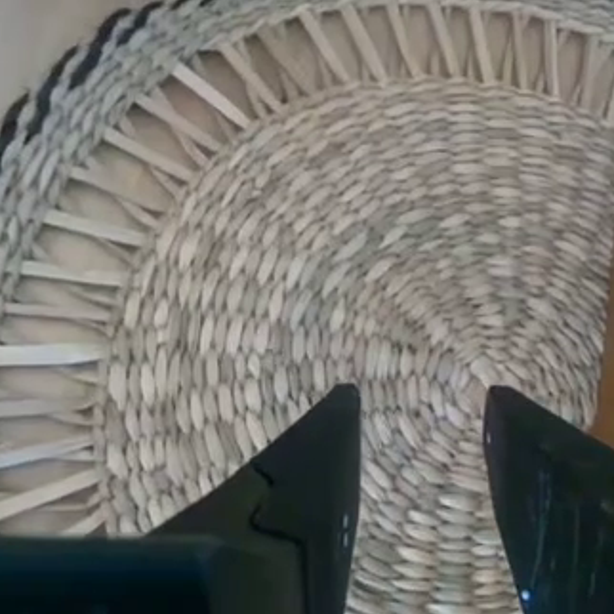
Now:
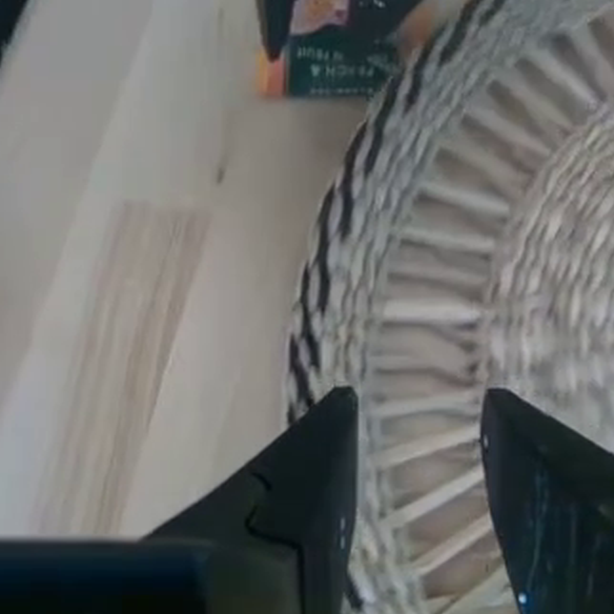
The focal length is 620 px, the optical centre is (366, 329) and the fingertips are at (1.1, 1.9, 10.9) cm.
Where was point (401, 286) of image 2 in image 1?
[14, 328]
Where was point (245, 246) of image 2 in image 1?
out of view
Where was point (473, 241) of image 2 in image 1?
[104, 273]
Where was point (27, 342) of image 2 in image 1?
out of view
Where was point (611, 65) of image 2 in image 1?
[264, 82]
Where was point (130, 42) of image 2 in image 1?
out of view
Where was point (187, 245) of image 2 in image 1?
out of view
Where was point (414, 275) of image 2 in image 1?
[31, 314]
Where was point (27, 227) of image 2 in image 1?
out of view
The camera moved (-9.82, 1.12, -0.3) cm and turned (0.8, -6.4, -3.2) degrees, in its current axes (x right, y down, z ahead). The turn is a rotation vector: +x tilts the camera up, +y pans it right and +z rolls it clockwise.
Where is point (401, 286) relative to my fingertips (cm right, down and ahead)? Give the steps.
In image 1: (14, 328)
Lens distortion: small
Without the rotation = (14, 328) rotated by (-0.8, 6.4, 3.2) degrees = (101, 320)
Disparity in x = 101 - 401 = -300 px
Pixels from centre = 101 - 366 = -265 px
Depth = (focal length · move right - pixels from centre · move ahead) / disparity = (620 · (-9.82) - (-265) · (-0.3)) / (-300) = (-6088.4 - 79.5) / (-300) = -6167.9 / (-300) = 20.6 cm
Right of the camera = (x - centre x) · depth / focal length = (401 - 366) · 20.6 / 620 = 1.2 cm
Down from the camera = (y - centre y) · depth / focal length = (286 - 329) · 20.6 / 620 = -1.4 cm
Offset = (right, down, depth) - fingertips = (1.2, -1.4, 20.6) - (1.1, 1.9, 10.9) = (0.1, -3.3, 9.7) cm
Would the fingertips close on that exact spot? no
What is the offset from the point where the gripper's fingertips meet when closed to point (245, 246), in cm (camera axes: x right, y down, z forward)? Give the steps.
In image 1: out of view, so can't triangulate
Depth by eye ≈ 20.6 cm
Right of the camera = (x - centre x) · depth / focal length = (245 - 366) · 20.6 / 620 = -4.0 cm
Down from the camera = (y - centre y) · depth / focal length = (246 - 329) · 20.6 / 620 = -2.8 cm
Offset = (right, down, depth) - fingertips = (-4.0, -2.8, 20.6) - (1.1, 1.9, 10.9) = (-5.1, -4.7, 9.7) cm
Would the fingertips close on that exact spot? no
